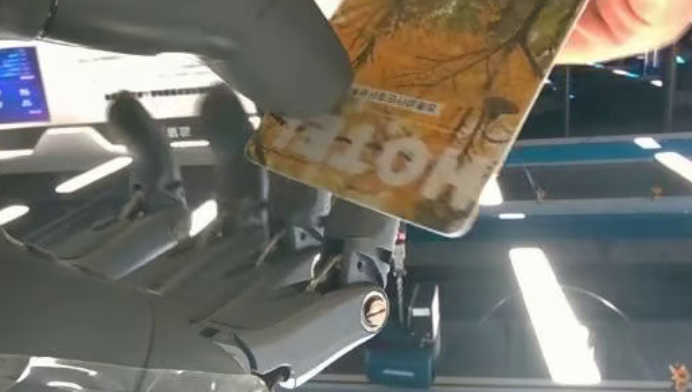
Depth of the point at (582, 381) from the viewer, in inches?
approximately 93.3 inches
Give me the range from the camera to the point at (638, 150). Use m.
approximately 5.125 metres
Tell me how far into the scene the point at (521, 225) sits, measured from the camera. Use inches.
approximately 159.4 inches
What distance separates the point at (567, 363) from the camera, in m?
approximately 2.510 metres
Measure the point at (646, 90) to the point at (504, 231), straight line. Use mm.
approximately 2473 millimetres
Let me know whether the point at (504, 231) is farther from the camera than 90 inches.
yes
